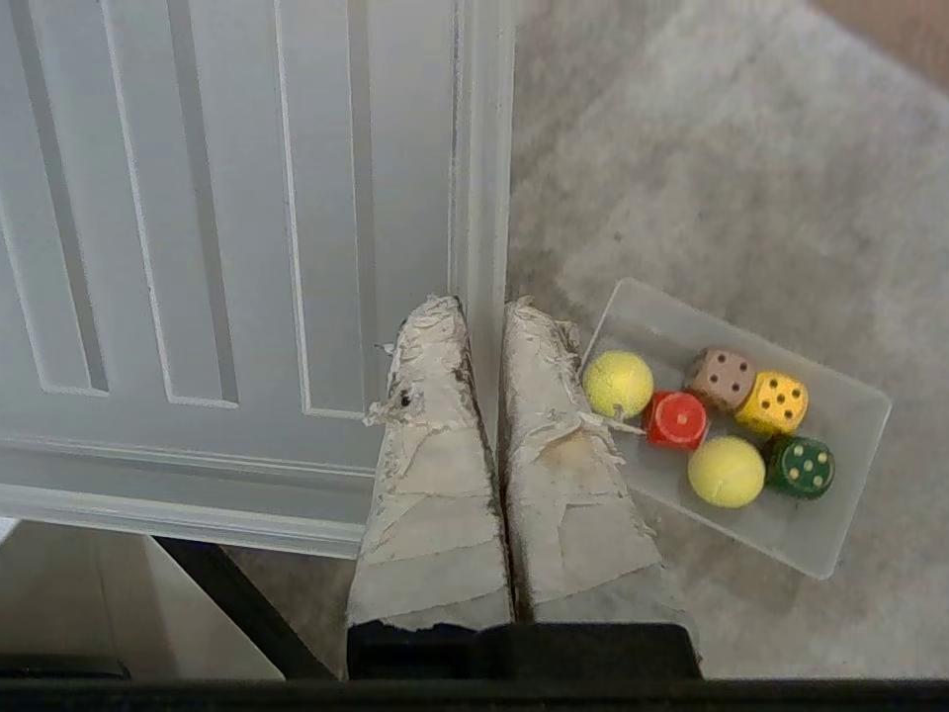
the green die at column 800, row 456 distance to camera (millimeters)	577
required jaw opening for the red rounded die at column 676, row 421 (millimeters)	58
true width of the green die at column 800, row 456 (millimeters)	58
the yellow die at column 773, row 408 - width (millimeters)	52
